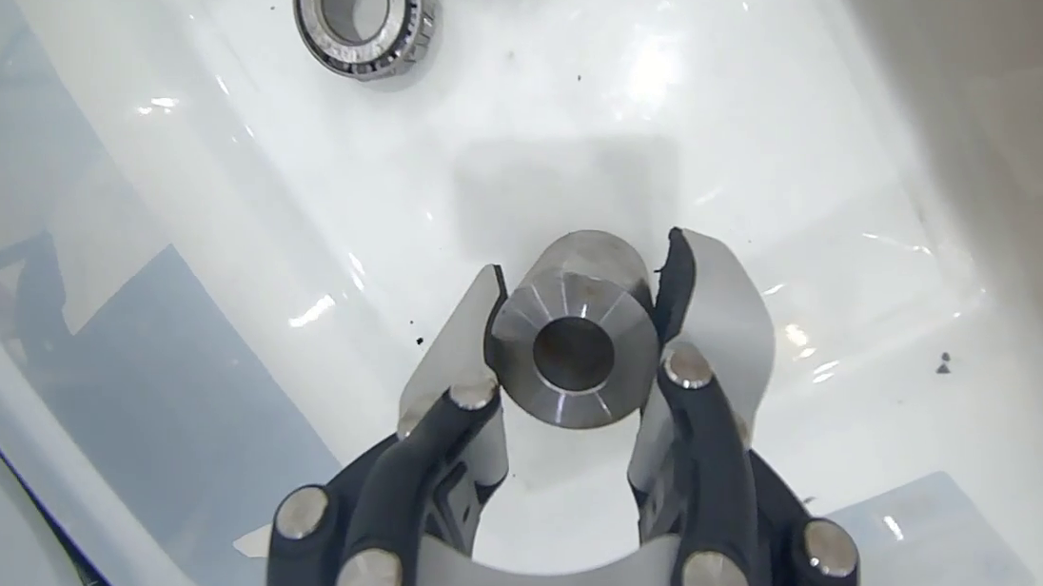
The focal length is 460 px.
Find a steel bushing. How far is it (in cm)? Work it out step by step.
Position in the image: (579, 351)
Edge pixels: (489, 330), (654, 330)
Size in pixels = 654 - 489 = 165 px
Physical size ≈ 3.6 cm
Distance = focal length × physical size / size in pixels = 460 × 3.6 / 165 = 10.0 cm
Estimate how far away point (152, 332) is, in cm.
18.4
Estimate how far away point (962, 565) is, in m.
0.150
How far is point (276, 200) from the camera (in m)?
0.155
